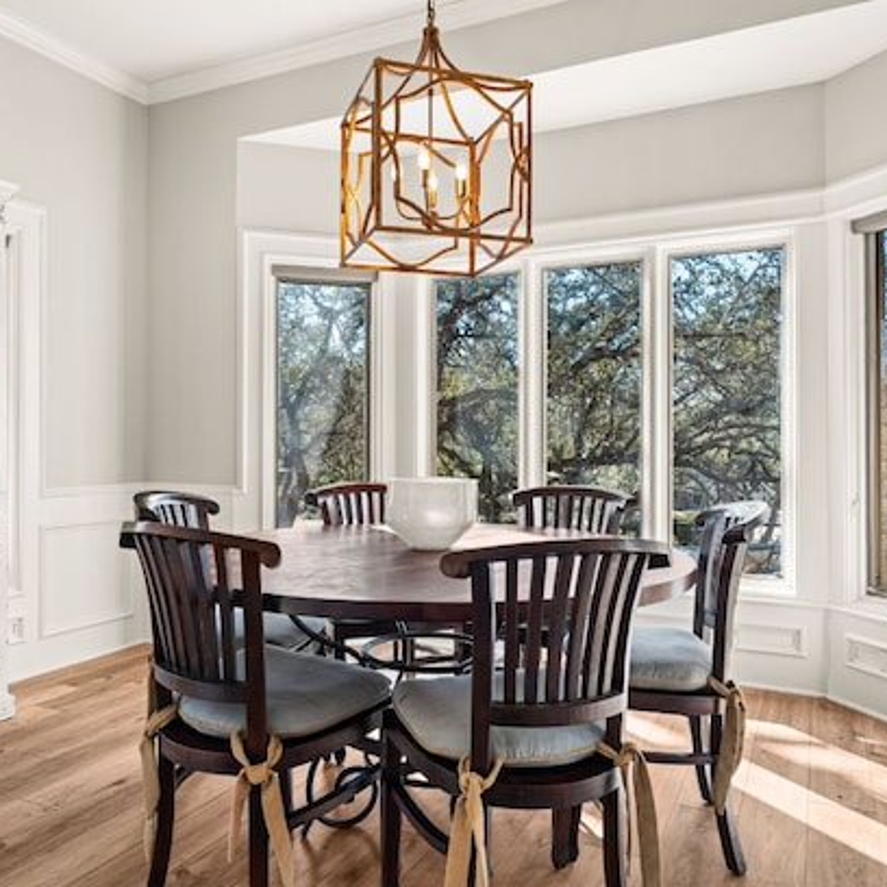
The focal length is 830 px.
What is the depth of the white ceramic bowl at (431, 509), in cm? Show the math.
Opposite edges: (385, 513), (477, 513)
Physical size ≈ 28.3 cm
Size in pixels = 477 − 385 = 92 px
Depth = focal length × physical size / size in pixels = 830 × 28.3 / 92 = 255.3 cm
